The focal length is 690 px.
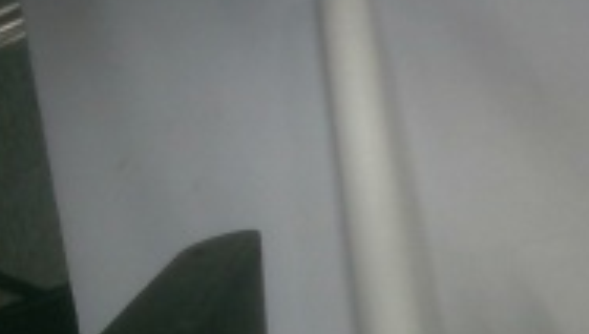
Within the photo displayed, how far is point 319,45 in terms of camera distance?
193mm

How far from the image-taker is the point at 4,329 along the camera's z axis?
32.6 centimetres

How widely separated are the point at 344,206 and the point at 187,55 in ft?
0.226

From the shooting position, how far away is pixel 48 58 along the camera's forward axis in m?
0.219

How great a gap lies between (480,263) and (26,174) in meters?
1.037

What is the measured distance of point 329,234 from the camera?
0.162 metres

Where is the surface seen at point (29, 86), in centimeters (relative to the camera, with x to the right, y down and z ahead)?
(-40.7, -12.2, 117.9)

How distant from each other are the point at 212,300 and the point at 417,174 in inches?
3.65

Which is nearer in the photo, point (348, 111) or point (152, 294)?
point (152, 294)

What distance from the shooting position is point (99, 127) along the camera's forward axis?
20.0cm

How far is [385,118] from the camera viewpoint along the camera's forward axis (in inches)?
6.84

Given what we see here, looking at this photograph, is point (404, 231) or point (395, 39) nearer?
point (404, 231)

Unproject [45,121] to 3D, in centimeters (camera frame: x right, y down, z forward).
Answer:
(-6.7, -1.2, 20.5)

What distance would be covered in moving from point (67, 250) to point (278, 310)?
0.191ft

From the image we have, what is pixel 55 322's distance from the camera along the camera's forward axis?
0.316m

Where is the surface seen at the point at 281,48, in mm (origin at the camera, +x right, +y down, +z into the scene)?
(-3, -32, 196)

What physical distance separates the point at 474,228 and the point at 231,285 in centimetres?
8.3

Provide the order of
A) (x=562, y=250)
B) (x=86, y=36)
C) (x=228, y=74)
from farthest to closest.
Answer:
(x=86, y=36) → (x=228, y=74) → (x=562, y=250)

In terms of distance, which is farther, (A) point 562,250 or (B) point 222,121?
(B) point 222,121

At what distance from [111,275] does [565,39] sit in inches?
5.08

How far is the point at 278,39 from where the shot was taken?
0.198 meters

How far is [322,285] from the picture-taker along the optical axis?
0.511 ft

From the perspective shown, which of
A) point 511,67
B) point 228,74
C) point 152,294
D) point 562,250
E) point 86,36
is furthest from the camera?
point 86,36
